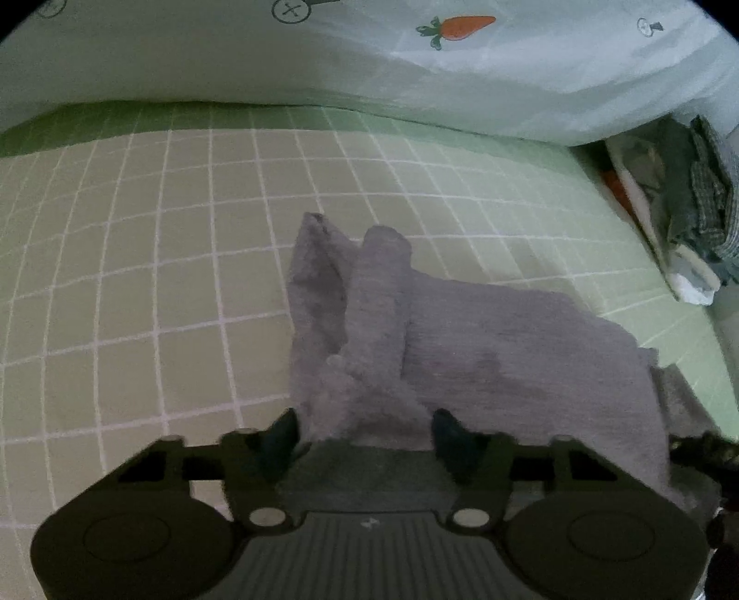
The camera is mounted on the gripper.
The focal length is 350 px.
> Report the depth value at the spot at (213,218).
20.0 centimetres
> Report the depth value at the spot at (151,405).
14.3 centimetres
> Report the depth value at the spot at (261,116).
26.6 centimetres
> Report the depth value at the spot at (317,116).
28.7 centimetres
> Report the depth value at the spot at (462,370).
18.9 centimetres
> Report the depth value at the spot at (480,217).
28.3 centimetres
